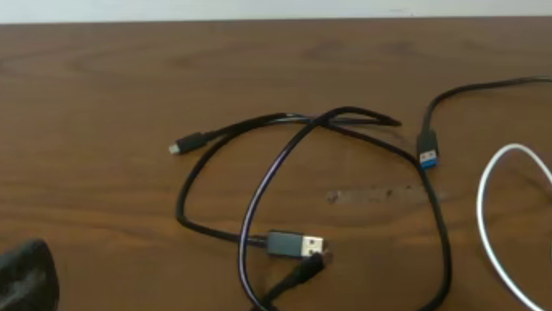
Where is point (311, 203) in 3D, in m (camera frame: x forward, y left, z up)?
(0.354, -0.024, -0.032)

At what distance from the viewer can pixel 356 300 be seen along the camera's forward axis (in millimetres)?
292

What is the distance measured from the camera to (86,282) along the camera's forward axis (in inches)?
12.33

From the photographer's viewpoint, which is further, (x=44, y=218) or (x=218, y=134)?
(x=218, y=134)

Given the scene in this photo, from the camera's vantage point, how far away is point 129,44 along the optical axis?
1.849ft

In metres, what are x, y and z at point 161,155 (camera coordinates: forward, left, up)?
(0.405, 0.086, 0.001)

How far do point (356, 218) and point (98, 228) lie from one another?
0.165m

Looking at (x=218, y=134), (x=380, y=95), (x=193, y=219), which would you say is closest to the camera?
(x=193, y=219)

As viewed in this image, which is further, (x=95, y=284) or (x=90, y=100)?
(x=90, y=100)

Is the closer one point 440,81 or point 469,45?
point 440,81

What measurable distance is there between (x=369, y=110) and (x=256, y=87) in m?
0.108

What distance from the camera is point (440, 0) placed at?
568 millimetres

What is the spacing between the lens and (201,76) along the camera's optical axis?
500mm

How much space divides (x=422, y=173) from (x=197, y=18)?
35.2 cm

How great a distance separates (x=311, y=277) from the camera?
30.6 centimetres

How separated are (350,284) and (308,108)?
0.185 metres

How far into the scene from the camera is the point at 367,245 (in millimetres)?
323

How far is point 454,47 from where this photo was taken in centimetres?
52.6

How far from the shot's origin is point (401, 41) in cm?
54.2

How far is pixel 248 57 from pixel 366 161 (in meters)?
0.200

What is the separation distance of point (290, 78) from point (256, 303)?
0.823ft

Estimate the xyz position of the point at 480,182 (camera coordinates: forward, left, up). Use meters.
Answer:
(0.357, -0.142, -0.019)

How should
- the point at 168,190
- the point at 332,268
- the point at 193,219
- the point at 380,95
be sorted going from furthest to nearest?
the point at 380,95 → the point at 168,190 → the point at 193,219 → the point at 332,268
